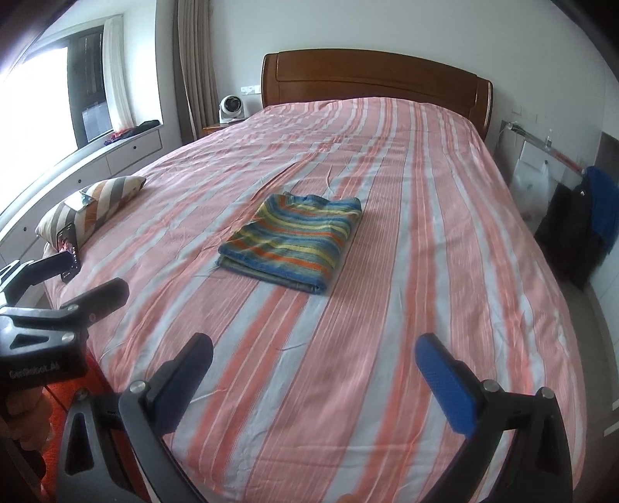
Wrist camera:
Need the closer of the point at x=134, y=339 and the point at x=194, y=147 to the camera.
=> The point at x=134, y=339.
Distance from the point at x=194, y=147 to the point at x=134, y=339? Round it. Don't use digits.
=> Ninety-nine centimetres.
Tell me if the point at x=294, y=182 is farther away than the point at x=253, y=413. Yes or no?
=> Yes.
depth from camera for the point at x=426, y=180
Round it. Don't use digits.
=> Sixty-six centimetres.
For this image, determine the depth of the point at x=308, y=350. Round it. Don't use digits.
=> Twenty-seven centimetres.
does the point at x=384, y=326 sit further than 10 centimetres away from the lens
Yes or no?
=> Yes.
